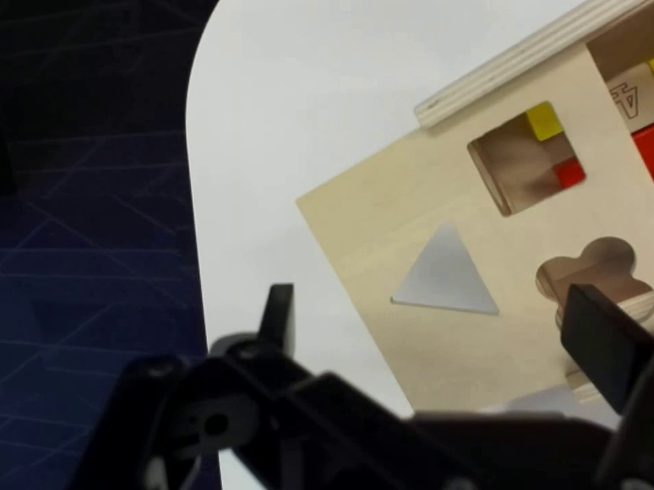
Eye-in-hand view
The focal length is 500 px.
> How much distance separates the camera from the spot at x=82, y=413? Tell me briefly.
Approximately 1.638m.
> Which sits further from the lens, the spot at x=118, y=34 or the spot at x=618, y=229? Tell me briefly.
The farther one is the spot at x=118, y=34.
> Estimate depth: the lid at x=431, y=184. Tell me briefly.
The depth is 0.215m.
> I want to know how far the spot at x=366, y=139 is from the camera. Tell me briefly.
The camera is 0.342m from the spot at x=366, y=139.
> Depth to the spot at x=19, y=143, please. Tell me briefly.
Roughly 1.430m from the viewpoint.
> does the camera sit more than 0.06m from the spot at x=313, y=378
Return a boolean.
true
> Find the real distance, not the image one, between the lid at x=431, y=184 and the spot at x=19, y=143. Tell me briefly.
That's roughly 1.544m.
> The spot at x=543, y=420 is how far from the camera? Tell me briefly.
The depth is 0.095m.
